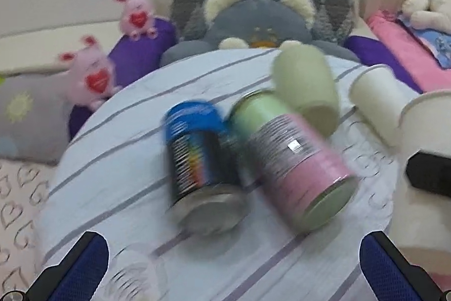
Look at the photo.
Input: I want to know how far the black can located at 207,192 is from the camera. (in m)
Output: Its depth is about 0.219 metres.
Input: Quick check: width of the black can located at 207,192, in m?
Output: 0.056 metres, roughly.
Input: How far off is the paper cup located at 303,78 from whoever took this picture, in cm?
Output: Roughly 33.3 centimetres from the viewpoint.
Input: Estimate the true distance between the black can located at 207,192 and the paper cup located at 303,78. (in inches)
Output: That's roughly 7.3 inches.
